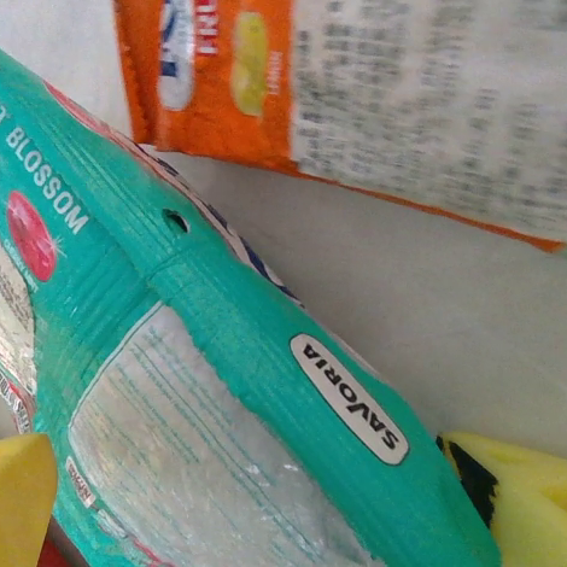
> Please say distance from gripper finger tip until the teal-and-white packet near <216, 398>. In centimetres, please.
2.9 cm from the fingertips.
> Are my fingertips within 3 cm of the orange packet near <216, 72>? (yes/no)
no
